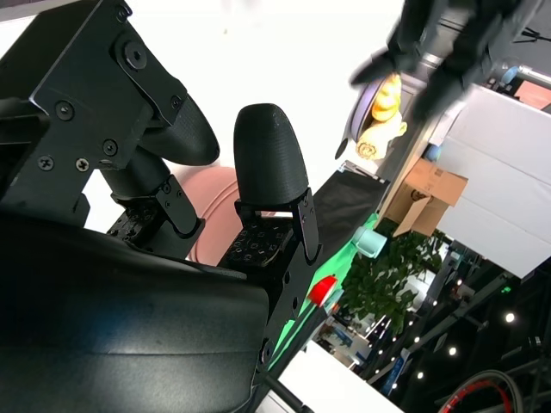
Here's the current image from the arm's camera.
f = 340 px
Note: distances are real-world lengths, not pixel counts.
Please give distance of the spot at pixel (306, 21) from the spot at pixel (165, 61).
20.9 centimeters
I want to know how far the spot at pixel (282, 74) is from the camera.
41.6 centimeters
Looking at this photo, is the spot at pixel (313, 388) or the spot at pixel (306, 21) farther from where the picture was taken?
the spot at pixel (313, 388)
